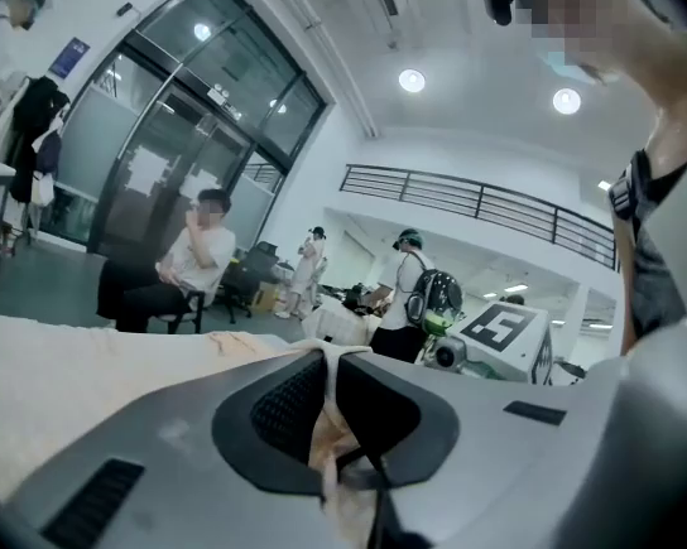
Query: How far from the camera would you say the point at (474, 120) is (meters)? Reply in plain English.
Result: Depth: 2.74 m.
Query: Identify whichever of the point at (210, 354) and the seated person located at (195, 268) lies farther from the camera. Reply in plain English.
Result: The farther one is the seated person located at (195, 268).
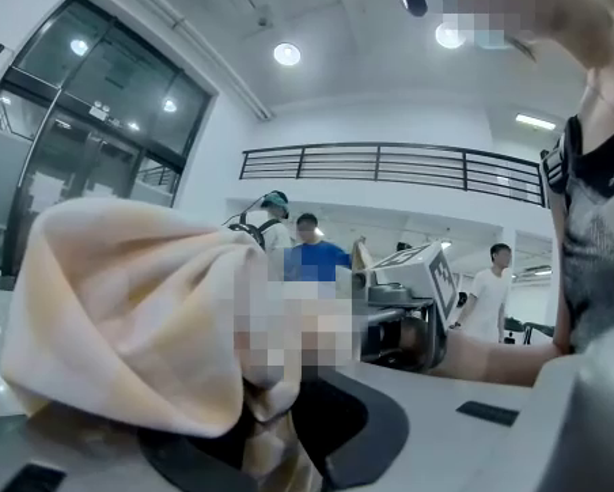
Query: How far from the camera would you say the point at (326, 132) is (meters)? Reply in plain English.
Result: Depth: 3.93 m.
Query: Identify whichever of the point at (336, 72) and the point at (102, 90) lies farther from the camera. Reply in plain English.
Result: The farther one is the point at (336, 72).
